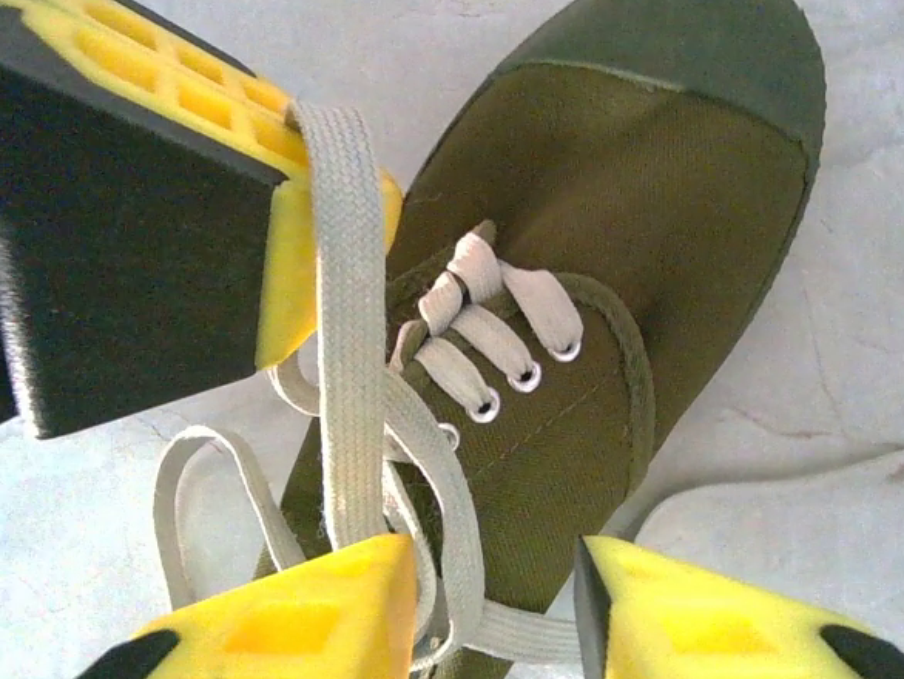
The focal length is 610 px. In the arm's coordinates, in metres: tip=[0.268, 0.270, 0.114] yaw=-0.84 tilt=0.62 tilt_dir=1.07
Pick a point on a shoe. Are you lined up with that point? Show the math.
Shoe: pixel (633, 159)
Where the gripper would land if lowered vertically: (543, 516)
Error right in the image ≈ 0.023 m
Error up in the image ≈ 0.087 m
Image right, in the arm's axes = (cos(yaw), sin(yaw)) = (cos(-0.84), sin(-0.84)) = (0.667, -0.745)
Image up, in the arm's axes = (-sin(yaw), cos(yaw)) = (0.745, 0.667)
Move = error right · image right + error up · image up = 0.023 · (0.667, -0.745) + 0.087 · (0.745, 0.667) = (0.080, 0.041) m
Goal = tip + move = (0.268, 0.270) + (0.080, 0.041) = (0.348, 0.311) m
Length of the move = √(0.080² + 0.041²) = 0.090 m
Lined up (within 0.02 m)? 0.090 ≥ 0.02, so no
